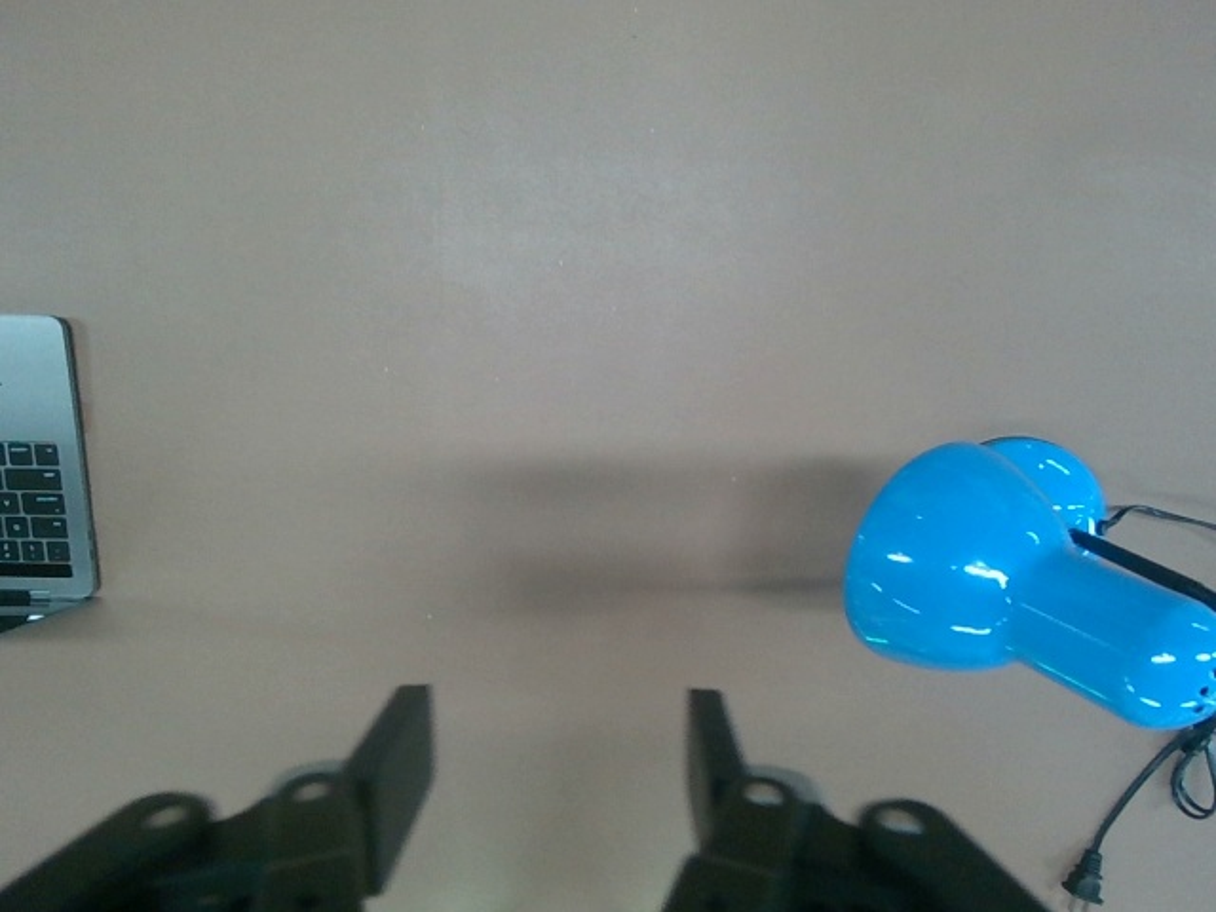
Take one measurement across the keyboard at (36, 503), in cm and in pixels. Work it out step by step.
Real span ≈ 10.3 cm
Edges: (36, 443), (36, 576)
Apparent span = 576 - 443 = 133 px
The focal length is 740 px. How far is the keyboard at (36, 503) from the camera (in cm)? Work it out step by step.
Distance = focal length * real span / apparent span = 740 * 10.3 / 133 = 57.3 cm
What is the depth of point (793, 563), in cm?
56.6
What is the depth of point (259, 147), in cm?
50.6
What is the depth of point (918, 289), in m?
0.53
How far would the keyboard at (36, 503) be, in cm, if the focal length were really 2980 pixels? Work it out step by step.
Distance = focal length * real span / apparent span = 2980 * 10.3 / 133 = 230.8 cm
